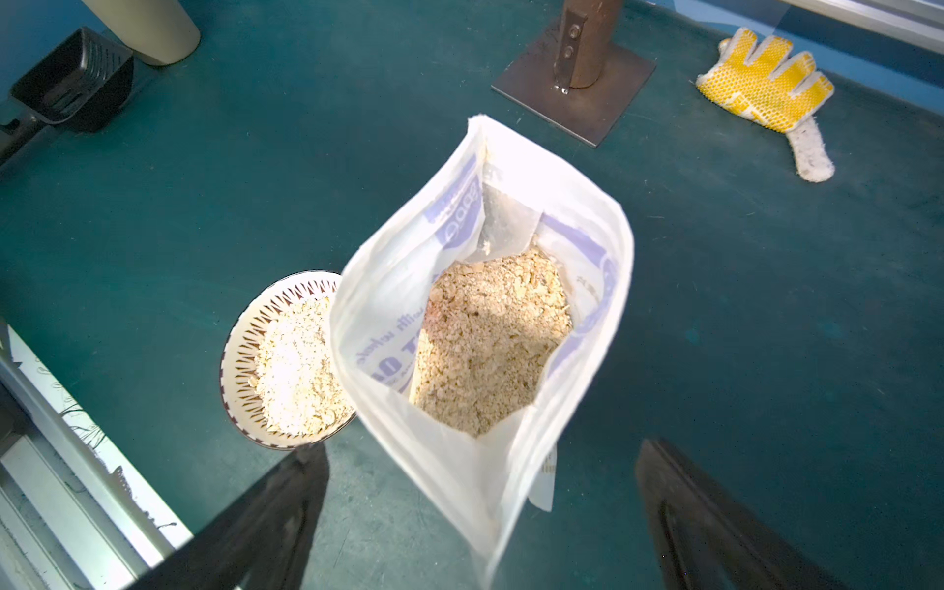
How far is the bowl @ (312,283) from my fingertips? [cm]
21.5 centimetres
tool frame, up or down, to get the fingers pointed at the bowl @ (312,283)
down
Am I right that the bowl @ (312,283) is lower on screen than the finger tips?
no
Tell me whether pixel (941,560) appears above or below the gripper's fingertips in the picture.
below
